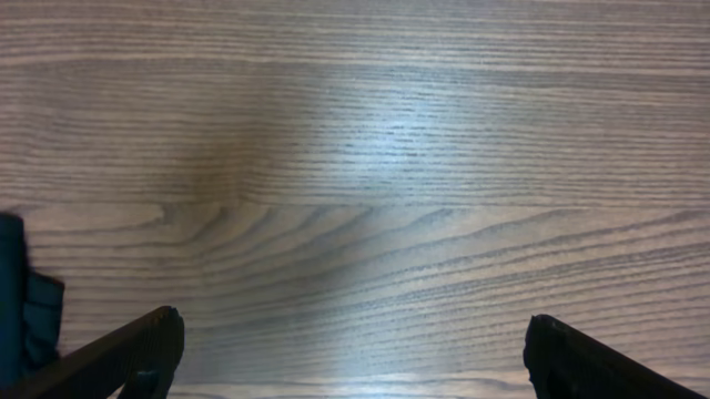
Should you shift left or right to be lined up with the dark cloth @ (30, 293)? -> left
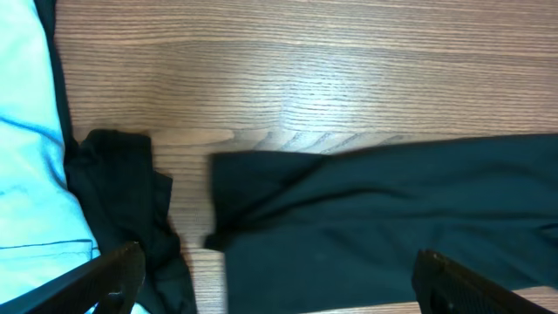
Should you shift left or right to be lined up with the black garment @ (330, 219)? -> right
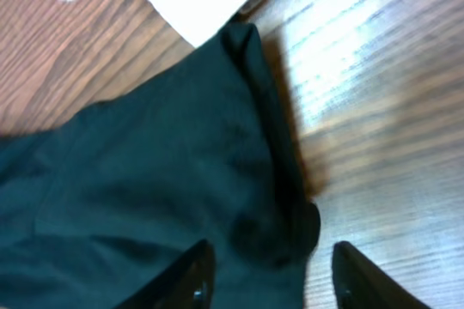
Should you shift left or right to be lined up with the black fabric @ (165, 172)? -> left
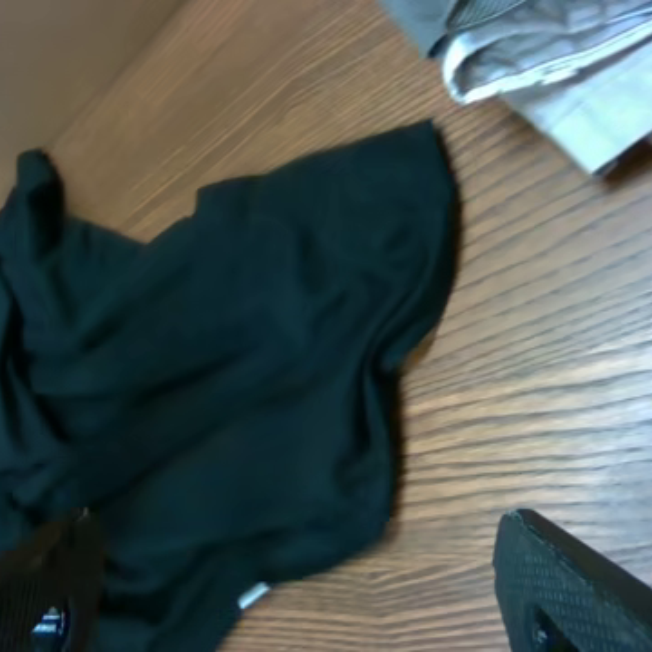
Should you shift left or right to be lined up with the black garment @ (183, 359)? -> left
